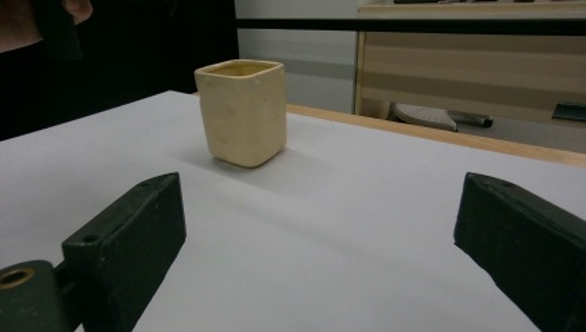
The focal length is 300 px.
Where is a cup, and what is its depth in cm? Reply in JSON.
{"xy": [241, 85], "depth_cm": 30.1}
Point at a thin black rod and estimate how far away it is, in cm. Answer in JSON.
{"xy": [547, 26], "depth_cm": 82.5}
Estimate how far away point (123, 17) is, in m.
1.014
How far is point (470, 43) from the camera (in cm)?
120.2
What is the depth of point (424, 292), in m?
0.201
